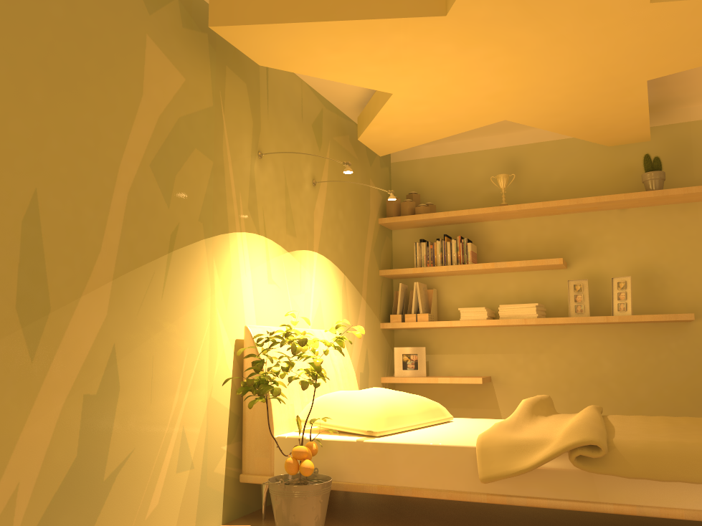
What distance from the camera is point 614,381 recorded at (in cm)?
433

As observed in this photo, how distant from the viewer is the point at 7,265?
1950 millimetres

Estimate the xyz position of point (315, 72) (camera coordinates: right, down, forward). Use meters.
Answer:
(-0.18, -0.96, 3.20)

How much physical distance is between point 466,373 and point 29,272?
11.2 ft

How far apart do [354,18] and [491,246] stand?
8.25 ft

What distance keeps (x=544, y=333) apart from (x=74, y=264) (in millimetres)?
3371

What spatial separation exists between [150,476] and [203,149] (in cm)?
142

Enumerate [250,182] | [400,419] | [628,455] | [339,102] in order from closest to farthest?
1. [628,455]
2. [400,419]
3. [250,182]
4. [339,102]

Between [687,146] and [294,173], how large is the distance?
272 cm

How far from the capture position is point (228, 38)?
284 cm

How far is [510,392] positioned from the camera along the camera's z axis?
4.61 m

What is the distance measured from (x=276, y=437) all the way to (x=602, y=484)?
1376 millimetres

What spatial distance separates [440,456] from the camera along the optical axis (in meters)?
2.57

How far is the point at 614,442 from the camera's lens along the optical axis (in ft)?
7.58

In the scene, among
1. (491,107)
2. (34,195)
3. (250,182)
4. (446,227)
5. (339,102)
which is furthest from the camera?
(446,227)

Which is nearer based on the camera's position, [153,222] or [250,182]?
[153,222]

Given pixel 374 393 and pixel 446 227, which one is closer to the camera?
pixel 374 393

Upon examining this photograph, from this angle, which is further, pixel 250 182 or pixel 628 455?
pixel 250 182

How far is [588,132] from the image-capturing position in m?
4.11

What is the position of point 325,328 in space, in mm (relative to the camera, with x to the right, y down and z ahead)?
(-159, 404, 3914)

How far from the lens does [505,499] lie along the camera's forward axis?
2.44m

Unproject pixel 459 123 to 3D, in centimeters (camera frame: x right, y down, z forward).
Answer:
(67, -86, 393)

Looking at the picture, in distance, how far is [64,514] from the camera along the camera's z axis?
2081mm
